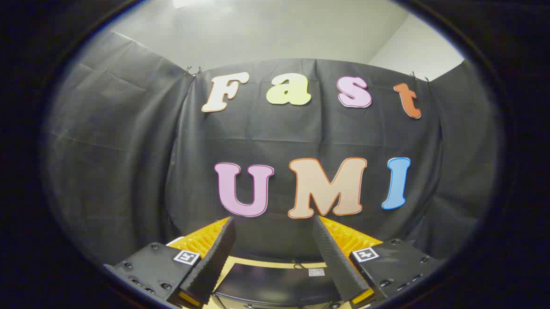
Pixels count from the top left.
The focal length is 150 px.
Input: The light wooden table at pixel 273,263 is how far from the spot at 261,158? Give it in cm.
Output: 61.5
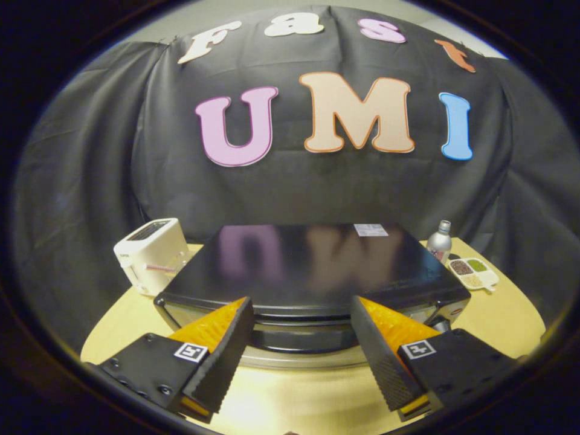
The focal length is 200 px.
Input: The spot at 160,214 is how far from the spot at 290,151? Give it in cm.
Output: 59.9
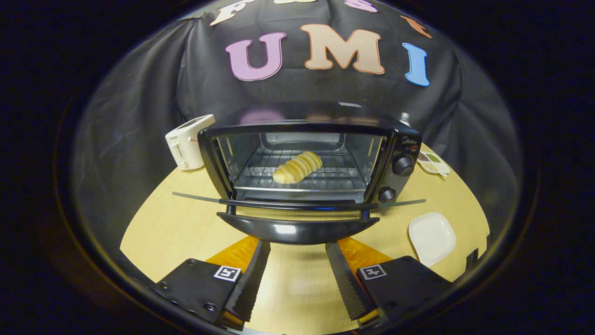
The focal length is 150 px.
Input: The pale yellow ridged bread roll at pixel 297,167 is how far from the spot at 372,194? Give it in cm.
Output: 14.4
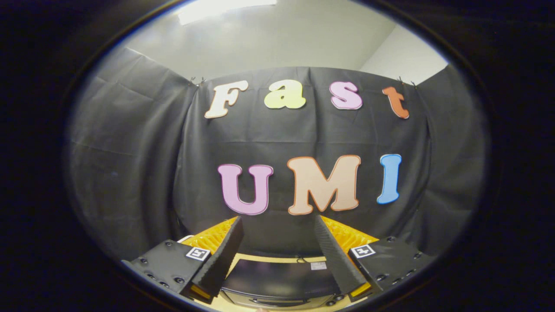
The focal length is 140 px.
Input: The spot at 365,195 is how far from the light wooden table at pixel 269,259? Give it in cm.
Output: 62.8
